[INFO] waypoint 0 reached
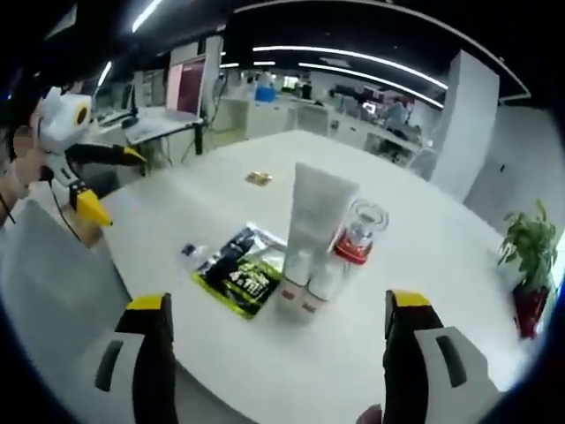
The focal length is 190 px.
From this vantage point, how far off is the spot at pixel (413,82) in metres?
It's 2.953m away.
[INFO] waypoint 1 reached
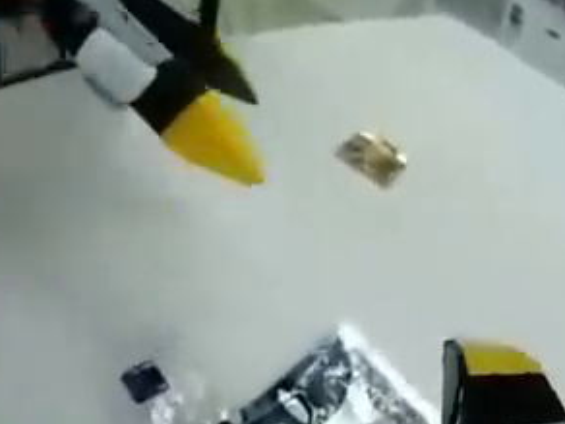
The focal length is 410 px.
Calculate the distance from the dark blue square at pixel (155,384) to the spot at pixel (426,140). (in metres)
Looks like 0.387m.
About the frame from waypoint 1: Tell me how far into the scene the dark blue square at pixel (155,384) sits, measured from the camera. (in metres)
The depth is 0.212m.
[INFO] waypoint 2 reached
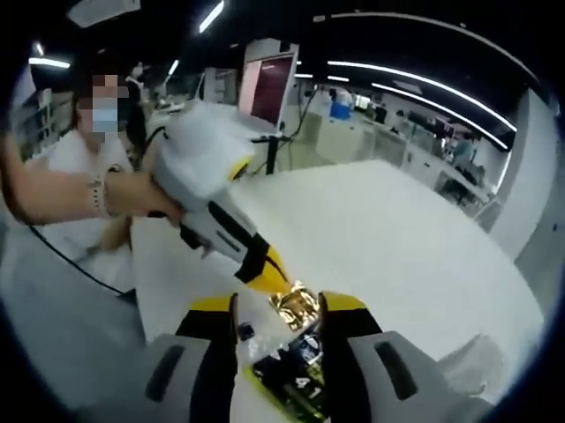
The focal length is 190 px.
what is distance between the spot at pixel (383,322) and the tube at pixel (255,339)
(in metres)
It's about 0.193m.
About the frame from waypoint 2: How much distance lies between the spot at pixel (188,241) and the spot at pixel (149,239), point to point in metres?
0.231m
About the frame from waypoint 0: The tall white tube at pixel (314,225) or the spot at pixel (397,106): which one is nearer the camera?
Going with the tall white tube at pixel (314,225).
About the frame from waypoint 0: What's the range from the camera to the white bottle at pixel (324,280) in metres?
About 0.162m.
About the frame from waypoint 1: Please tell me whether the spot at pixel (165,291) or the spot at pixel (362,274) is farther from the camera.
The more distant is the spot at pixel (362,274).
